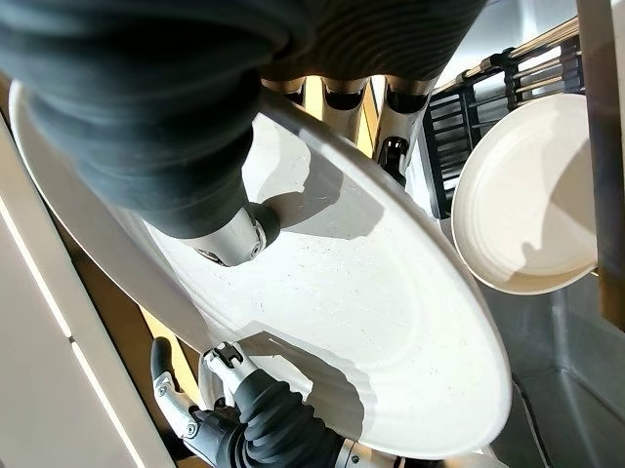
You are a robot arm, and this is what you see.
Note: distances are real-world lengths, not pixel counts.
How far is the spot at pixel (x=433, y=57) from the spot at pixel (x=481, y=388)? My estimate is 11.4 centimeters.
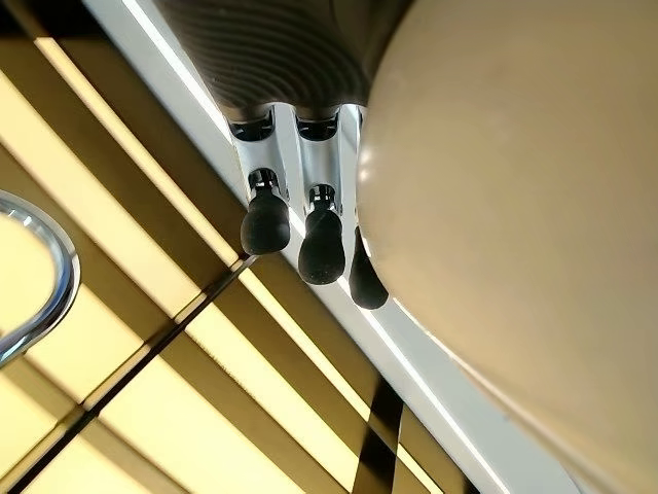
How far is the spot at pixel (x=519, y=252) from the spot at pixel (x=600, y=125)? My estimate is 2.3 centimeters.
